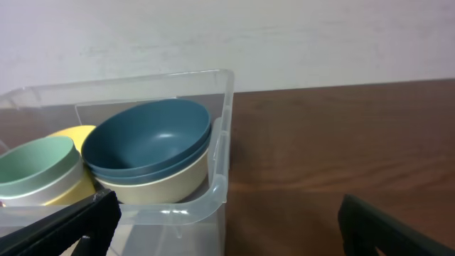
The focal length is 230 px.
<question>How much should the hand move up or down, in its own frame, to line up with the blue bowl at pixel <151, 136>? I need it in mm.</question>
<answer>Down: 96 mm.</answer>
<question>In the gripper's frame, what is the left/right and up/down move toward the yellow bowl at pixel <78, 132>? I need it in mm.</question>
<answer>Left: 242 mm, then down: 92 mm.</answer>
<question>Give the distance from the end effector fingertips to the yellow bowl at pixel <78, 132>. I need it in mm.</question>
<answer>369 mm.</answer>
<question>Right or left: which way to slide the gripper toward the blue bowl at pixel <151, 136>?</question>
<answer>Left.</answer>
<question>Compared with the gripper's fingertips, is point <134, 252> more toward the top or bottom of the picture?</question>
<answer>Bottom.</answer>
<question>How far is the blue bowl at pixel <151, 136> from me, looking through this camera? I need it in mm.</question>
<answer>370 mm.</answer>
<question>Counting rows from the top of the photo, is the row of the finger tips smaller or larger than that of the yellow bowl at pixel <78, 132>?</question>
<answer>Larger.</answer>
